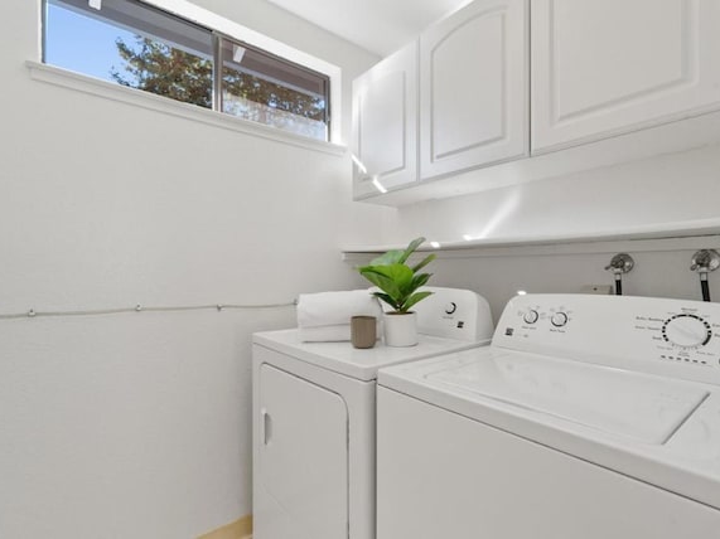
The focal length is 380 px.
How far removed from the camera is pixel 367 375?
1021 mm

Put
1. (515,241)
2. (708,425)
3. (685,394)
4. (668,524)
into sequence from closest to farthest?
1. (668,524)
2. (708,425)
3. (685,394)
4. (515,241)

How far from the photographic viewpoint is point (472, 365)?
108 centimetres

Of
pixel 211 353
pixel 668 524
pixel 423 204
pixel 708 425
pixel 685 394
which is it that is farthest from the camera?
pixel 423 204

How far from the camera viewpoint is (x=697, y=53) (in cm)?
89

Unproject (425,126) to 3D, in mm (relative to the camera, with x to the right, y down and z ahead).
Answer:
(275, -598, 1576)

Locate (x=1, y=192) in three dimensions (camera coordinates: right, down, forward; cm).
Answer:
(-119, -26, 128)

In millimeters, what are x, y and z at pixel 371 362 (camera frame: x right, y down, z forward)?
(34, 268, 1094)

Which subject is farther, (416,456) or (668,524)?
(416,456)

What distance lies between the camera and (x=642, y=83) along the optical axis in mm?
980

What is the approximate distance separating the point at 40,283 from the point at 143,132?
26.5 inches

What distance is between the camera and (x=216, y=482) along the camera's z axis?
170 cm

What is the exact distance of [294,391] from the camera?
130 centimetres

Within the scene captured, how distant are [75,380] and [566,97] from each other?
192cm

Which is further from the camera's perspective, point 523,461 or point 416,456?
point 416,456

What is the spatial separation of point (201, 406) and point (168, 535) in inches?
20.4

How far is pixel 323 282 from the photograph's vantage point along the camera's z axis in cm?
207

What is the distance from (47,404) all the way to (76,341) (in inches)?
8.9

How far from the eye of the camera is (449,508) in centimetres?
79

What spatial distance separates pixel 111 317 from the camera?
1.47 m

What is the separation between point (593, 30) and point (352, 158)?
1240 millimetres

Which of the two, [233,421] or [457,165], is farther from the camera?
[233,421]

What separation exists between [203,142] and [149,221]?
1.37 ft
